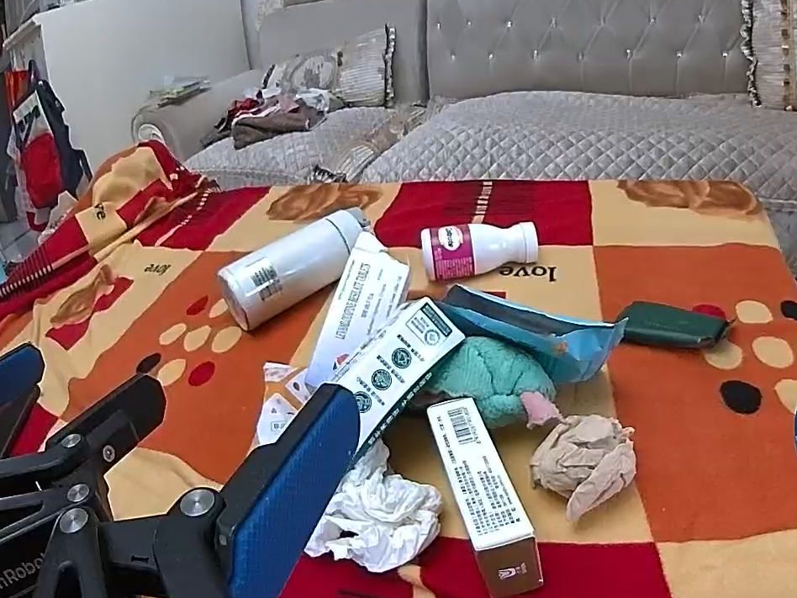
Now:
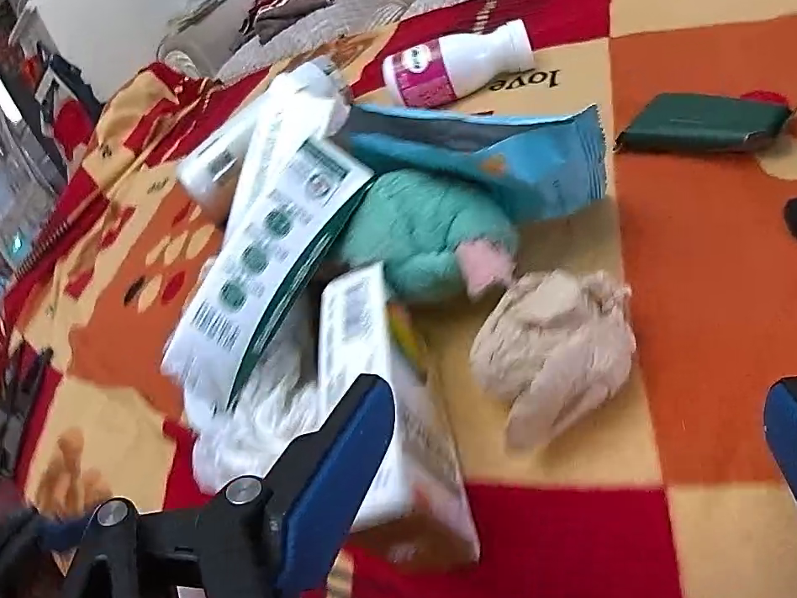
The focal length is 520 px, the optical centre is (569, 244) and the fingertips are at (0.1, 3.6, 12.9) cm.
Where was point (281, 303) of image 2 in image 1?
[393, 413]
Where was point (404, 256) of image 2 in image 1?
[486, 396]
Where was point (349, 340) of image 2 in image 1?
[463, 443]
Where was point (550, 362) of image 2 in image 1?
[599, 466]
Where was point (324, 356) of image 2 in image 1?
[445, 451]
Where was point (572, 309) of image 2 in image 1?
[607, 437]
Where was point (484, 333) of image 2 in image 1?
[545, 448]
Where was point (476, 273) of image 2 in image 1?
[538, 412]
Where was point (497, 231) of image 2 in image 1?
[546, 387]
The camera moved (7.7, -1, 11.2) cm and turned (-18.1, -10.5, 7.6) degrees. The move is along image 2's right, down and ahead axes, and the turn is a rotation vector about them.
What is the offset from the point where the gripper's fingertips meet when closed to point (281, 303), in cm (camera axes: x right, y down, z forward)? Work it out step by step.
Match in image 1: (393, 413)
Lens distortion: too large to triangulate
Depth: about 18.6 cm
Right of the camera: about -11.6 cm
Down from the camera: about 2.4 cm
From the fingertips = (right, down, depth) - fingertips = (-11.6, 2.4, 18.6) - (0.1, 3.6, 12.9) = (-11.7, -1.2, 5.7) cm
Is that point where the fingertips would close? no
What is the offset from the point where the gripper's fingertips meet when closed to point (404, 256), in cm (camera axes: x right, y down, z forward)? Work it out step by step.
Match in image 1: (486, 396)
Lens distortion: small
Corrected for the turn = (486, 396) rotated by (18.1, 10.5, -7.6) degrees = (593, 230)
Parallax in x = 593 - 404 = 189 px
Pixels from centre = 593 - 569 = 24 px
Depth = (focal length * move right - pixels from centre * move ahead) / parallax = (520 * 7.7 - 24 * 11.2) / 189 = (4004 - 268.8) / 189 = 3735.2 / 189 = 19.8 cm
Right of the camera: about -6.5 cm
Down from the camera: about 0.5 cm
From the fingertips = (right, down, depth) - fingertips = (-6.5, 0.5, 19.8) - (0.1, 3.6, 12.9) = (-6.6, -3.1, 6.9) cm
Is that point where the fingertips would close? no
